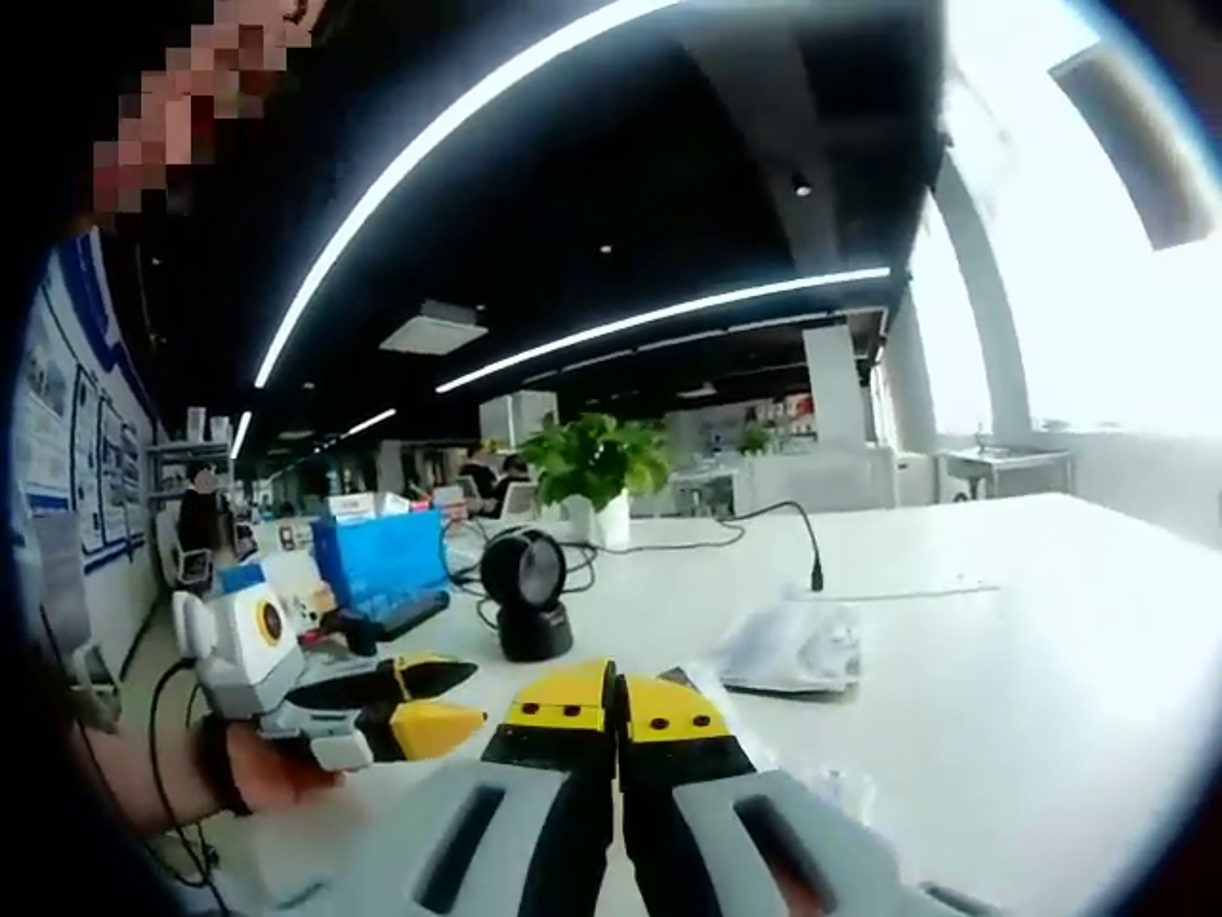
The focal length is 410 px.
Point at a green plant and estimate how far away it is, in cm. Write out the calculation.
Pixel: (592, 457)
Edge pixels: (541, 473), (663, 448)
Apparent size = sqrt((663 - 541)^2 + (473 - 448)^2) = 125 px
Actual size ≈ 27.9 cm
Depth = focal length * actual size / apparent size = 410 * 27.9 / 125 = 91.5 cm
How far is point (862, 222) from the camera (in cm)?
252.0
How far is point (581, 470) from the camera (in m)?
0.867
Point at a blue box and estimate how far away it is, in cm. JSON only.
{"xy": [379, 564], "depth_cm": 55.0}
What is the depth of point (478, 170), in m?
1.848
